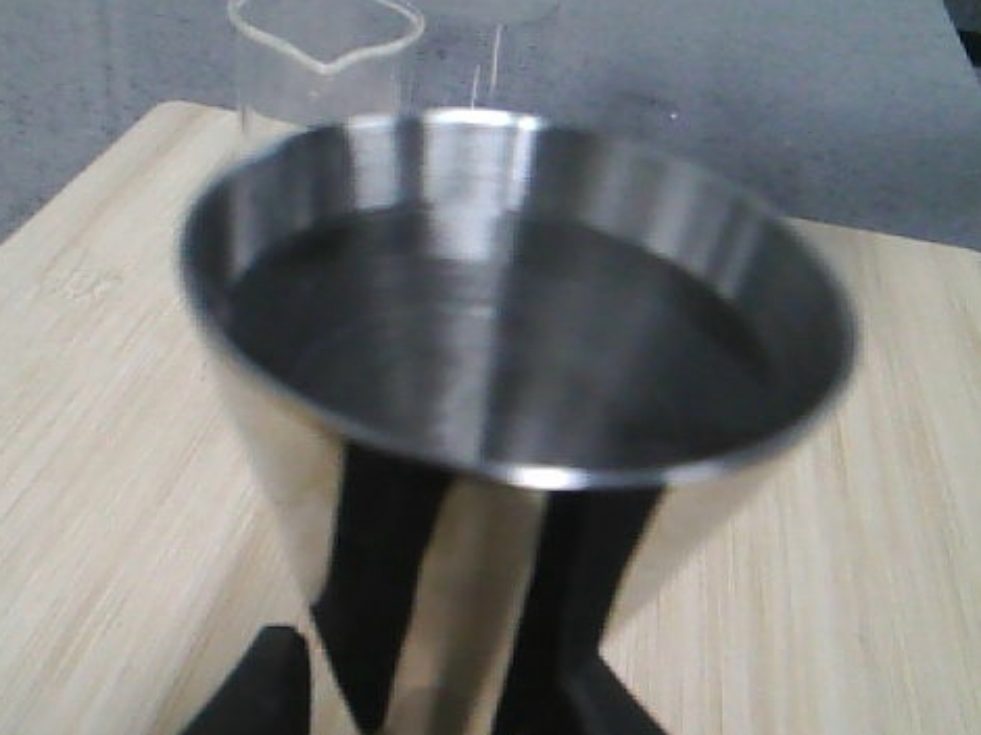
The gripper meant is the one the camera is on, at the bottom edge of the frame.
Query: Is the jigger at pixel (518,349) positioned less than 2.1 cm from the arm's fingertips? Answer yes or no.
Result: No
